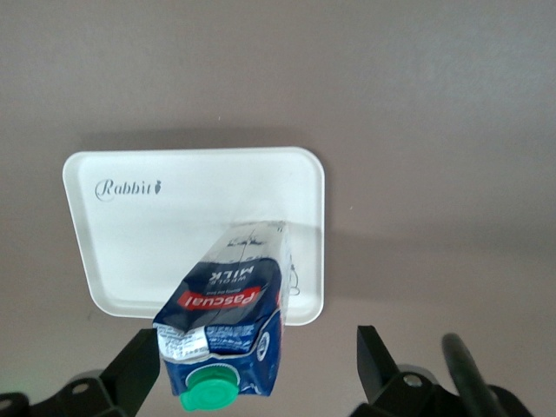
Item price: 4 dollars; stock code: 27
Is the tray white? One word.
Yes
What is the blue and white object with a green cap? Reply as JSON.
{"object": "milk carton"}
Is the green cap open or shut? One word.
Shut
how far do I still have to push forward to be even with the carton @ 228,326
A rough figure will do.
3 cm
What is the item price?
The item price is 4 dollars.
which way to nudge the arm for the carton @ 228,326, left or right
left
